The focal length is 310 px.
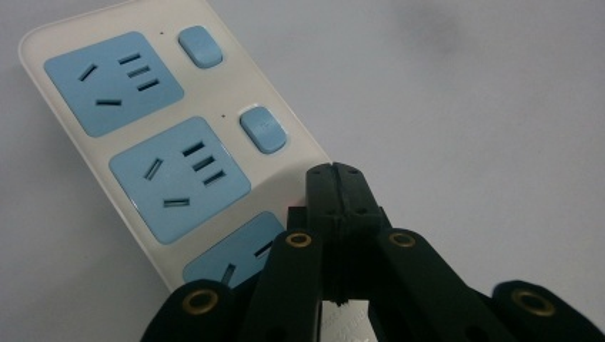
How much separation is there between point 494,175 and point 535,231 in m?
0.04

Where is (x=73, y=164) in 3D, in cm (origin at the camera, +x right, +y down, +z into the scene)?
(-9.2, -0.3, 12.3)

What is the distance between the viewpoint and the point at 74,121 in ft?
0.33

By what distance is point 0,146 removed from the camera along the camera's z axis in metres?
0.12

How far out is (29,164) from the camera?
11.9 centimetres

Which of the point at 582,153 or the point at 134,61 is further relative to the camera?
the point at 582,153

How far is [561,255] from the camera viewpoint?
0.17 meters

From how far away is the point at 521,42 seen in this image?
224 millimetres

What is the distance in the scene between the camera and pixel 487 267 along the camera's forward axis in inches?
6.10

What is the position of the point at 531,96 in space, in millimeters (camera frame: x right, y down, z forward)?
(154, -51, 207)

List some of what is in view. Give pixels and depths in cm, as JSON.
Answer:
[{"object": "power strip", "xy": [177, 143], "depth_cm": 10.5}]

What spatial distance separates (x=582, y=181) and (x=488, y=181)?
0.241 ft

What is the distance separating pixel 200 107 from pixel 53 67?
0.05 metres

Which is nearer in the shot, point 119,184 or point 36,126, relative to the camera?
point 119,184

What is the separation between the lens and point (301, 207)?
0.10 meters

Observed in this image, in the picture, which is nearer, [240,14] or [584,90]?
[240,14]

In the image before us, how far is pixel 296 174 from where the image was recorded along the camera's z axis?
0.11m

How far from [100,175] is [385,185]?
0.12m
